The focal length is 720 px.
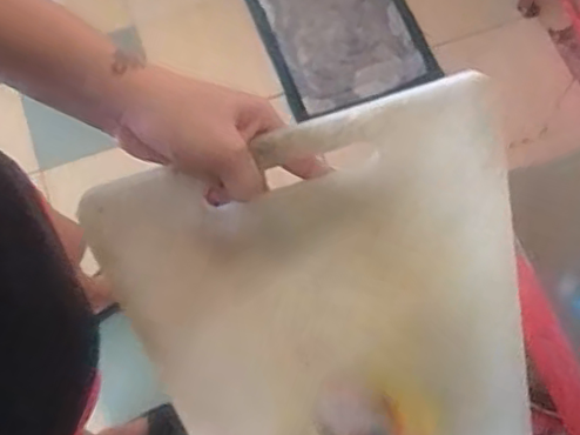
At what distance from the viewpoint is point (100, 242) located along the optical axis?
447 millimetres

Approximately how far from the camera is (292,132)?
1.419 ft

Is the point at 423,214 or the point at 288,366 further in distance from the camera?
the point at 288,366

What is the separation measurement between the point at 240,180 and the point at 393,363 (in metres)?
0.19

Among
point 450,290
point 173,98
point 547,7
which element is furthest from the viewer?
point 547,7

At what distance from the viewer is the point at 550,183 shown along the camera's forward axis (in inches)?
28.40

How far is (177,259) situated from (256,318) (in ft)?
0.24

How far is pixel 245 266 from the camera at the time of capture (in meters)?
0.47

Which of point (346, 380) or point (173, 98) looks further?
point (346, 380)

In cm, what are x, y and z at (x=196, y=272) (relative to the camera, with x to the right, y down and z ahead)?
(-6.1, 3.6, 47.1)

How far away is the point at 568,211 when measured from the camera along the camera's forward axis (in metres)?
0.71

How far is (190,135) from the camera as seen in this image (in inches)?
15.88

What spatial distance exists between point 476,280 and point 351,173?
11.9 centimetres

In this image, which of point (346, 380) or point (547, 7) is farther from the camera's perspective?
point (547, 7)

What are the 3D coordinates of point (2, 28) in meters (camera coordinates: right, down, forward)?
(-0.158, -0.103, 0.396)

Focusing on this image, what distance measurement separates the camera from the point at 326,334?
507 millimetres

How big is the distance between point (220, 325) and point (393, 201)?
0.15m

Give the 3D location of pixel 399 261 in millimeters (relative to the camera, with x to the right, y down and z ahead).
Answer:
(72, 29, 480)

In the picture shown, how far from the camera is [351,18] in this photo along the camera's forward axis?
6.087 feet

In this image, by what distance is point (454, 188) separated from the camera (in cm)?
46.1

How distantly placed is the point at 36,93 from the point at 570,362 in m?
0.47

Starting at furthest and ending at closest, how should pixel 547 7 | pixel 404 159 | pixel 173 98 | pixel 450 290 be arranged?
pixel 547 7, pixel 450 290, pixel 404 159, pixel 173 98

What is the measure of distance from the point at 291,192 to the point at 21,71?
174 millimetres
